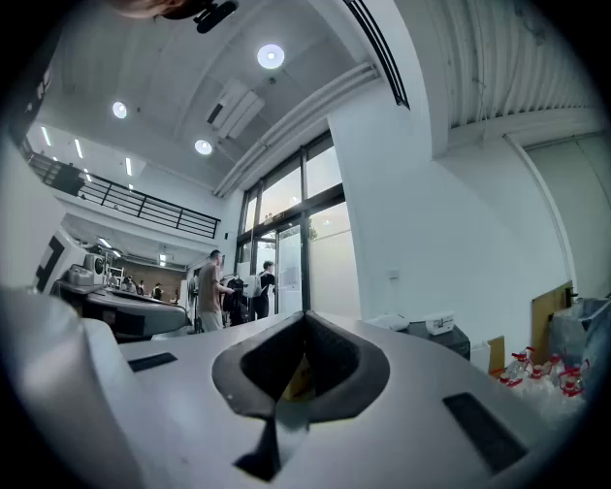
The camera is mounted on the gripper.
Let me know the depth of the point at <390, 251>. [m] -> That's 1.39 m.
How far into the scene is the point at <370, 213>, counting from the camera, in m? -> The camera is 1.60 m from the point at <370, 213>.
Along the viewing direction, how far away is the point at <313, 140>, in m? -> Estimated at 3.08 m.
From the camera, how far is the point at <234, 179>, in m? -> It's 4.37 m away.
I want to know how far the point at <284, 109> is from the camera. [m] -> Maybe 2.90 m.
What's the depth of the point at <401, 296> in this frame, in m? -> Roughly 1.24 m.
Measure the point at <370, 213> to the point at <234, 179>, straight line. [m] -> Estimated: 4.55 m.
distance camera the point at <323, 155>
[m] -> I'd estimate 2.77 m.
